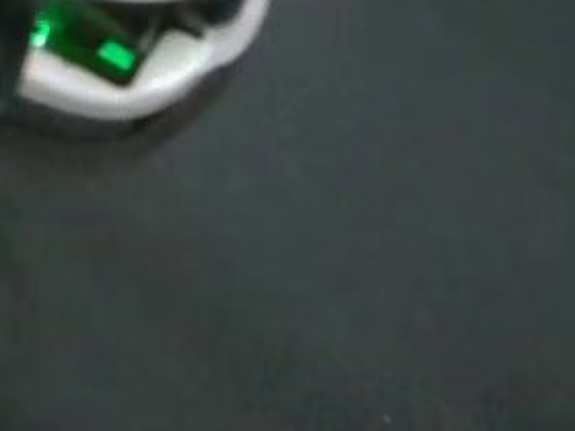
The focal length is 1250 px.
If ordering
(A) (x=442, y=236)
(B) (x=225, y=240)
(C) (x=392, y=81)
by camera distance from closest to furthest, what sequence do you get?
(B) (x=225, y=240), (A) (x=442, y=236), (C) (x=392, y=81)

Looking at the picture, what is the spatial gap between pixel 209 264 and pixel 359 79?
0.329ft

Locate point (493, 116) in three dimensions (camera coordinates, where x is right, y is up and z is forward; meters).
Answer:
(0.070, 0.034, 0.437)

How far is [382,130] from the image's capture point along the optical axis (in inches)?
16.17

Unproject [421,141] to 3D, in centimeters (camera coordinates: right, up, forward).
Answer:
(4.4, 2.4, 41.5)

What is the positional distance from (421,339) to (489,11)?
15.1 cm

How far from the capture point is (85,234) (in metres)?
0.341

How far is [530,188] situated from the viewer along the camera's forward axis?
42.4 centimetres

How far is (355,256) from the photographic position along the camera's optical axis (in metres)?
0.376

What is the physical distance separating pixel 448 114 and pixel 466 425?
0.117 metres

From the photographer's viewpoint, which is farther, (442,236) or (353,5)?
(353,5)

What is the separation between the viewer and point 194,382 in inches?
12.95

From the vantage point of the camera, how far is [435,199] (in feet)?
1.323

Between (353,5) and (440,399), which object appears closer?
(440,399)

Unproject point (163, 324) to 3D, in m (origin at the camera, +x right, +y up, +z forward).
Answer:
(-0.033, -0.029, 0.335)

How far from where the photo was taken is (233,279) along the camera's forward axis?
35.3 cm

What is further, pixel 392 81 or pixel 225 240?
pixel 392 81

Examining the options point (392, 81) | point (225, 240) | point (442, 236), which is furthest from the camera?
point (392, 81)

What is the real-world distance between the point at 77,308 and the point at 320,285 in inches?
2.95

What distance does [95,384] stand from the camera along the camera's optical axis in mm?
316

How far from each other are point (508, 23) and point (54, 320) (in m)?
0.224

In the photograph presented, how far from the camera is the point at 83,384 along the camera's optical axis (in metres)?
0.315

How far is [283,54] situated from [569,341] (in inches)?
5.06
